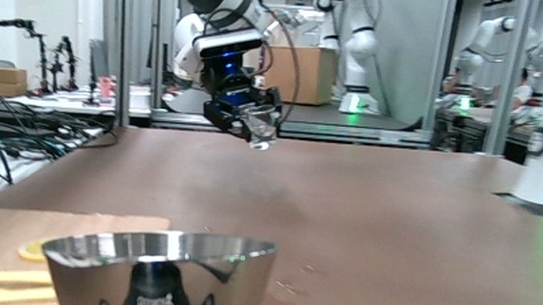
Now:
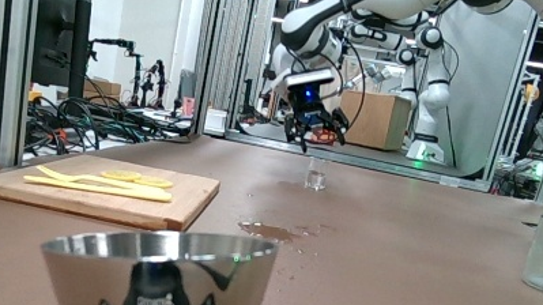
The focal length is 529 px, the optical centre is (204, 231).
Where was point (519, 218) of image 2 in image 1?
[485, 187]
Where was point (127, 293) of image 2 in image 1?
moved
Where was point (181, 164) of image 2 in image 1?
[115, 187]
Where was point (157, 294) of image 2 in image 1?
moved
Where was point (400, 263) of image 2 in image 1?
out of view
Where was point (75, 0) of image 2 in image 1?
out of view
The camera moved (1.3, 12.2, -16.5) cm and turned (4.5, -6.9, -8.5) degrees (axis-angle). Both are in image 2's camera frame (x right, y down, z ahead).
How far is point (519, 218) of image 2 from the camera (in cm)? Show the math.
Match in image 1: (485, 187)
Lens distortion: small
Corrected for the turn = (485, 187) rotated by (-4.5, 6.9, 8.5) degrees = (573, 277)
Shift in y = 277 - 218 = 59 px
Pixels from centre = 277 - 231 = 46 px
Depth = (focal length * move down - pixels from centre * move ahead) / shift = (529 * 12.2 - 46 * (-16.5)) / 59 = (6453.8 - (-759)) / 59 = 7212.8 / 59 = 122.3 cm
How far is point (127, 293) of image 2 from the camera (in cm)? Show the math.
Match in image 1: it moved, so can't triangulate
Estimated depth ~ 9.7 cm
